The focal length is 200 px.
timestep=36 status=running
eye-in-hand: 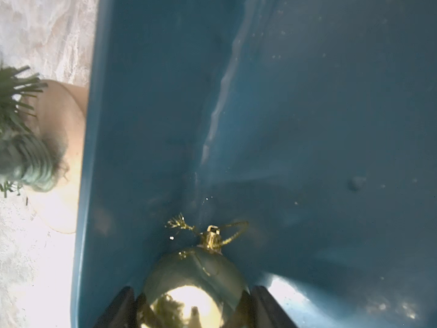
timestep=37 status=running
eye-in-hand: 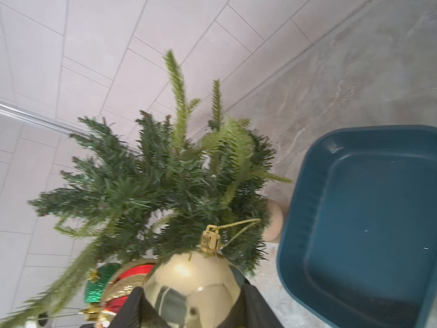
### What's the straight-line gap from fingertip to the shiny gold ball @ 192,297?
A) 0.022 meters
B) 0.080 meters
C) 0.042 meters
A

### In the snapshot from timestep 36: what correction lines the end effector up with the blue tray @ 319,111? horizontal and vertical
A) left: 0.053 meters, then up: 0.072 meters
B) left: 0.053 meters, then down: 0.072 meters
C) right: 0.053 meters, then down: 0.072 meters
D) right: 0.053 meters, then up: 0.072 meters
D

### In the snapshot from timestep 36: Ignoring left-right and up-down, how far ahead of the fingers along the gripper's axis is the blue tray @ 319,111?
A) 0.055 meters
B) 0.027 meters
B

